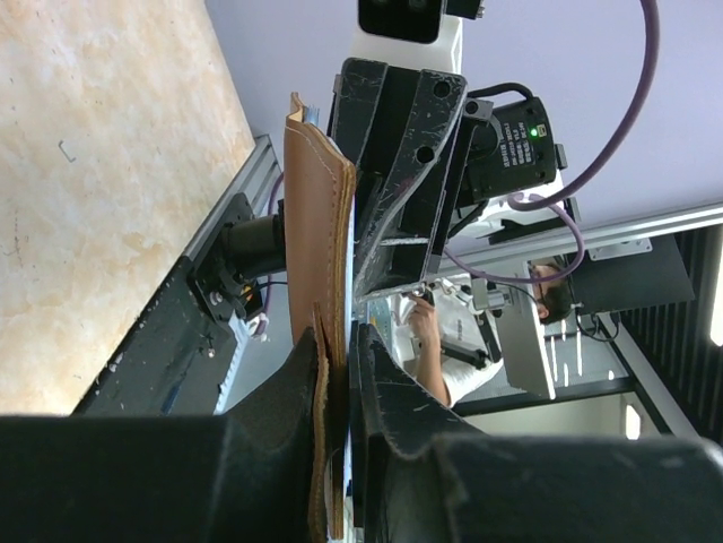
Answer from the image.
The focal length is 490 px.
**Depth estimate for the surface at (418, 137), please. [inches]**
8.7 in.

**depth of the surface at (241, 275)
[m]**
0.516 m.

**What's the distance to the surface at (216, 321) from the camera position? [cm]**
46.4 cm.

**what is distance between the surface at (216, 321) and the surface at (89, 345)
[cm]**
16.6 cm.

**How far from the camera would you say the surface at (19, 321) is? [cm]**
25.3 cm.

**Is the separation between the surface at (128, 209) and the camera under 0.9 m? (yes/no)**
Yes.

